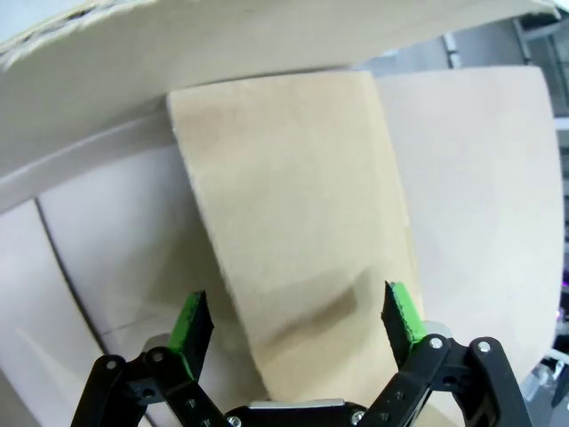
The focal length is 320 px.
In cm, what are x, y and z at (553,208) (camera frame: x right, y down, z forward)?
(47.3, -1.9, 43.2)

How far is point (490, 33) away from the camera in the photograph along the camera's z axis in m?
1.635

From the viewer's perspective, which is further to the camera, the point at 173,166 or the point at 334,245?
the point at 173,166

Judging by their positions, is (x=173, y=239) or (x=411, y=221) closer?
(x=173, y=239)

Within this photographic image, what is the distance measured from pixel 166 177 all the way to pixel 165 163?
0.036ft

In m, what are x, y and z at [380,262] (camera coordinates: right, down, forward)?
(0.050, 0.023, 0.165)

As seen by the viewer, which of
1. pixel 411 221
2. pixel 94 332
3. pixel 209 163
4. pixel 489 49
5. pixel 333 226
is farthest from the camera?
pixel 489 49

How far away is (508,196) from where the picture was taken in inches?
14.75

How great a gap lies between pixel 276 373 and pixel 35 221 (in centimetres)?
20.7

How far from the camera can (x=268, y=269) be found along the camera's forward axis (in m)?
0.136

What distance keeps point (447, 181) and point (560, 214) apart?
350mm

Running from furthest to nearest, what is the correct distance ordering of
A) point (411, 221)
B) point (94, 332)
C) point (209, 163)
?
point (411, 221) → point (94, 332) → point (209, 163)

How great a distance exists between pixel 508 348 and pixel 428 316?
9.75 inches

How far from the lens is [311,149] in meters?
0.140

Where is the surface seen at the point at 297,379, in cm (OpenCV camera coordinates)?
(0.6, 8.1, 15.1)

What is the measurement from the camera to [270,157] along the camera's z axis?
132 mm

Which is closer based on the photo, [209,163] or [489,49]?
[209,163]

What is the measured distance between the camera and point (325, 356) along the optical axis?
0.157m

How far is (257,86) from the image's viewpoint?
0.126 m

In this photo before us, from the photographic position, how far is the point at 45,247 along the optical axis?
0.201 meters

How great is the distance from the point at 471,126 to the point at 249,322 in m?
0.355

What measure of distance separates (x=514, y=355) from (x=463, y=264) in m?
0.275

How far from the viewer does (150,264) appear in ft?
0.778
